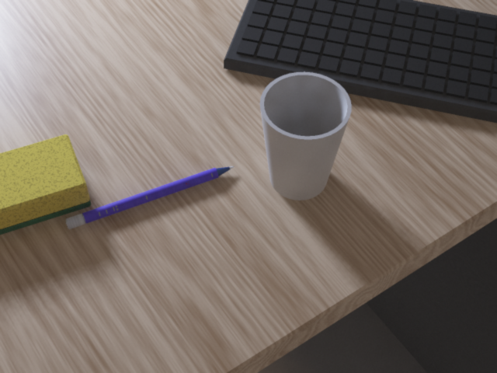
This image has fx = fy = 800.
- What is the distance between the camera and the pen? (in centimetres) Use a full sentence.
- The scene depth at the pen is 63.6 cm.
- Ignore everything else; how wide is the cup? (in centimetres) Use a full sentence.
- From the image, the width of the cup is estimated at 6.0 cm.
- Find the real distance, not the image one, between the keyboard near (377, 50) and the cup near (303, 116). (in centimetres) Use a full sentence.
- The estimated distance from the cup near (303, 116) to the keyboard near (377, 50) is 13.6 cm.
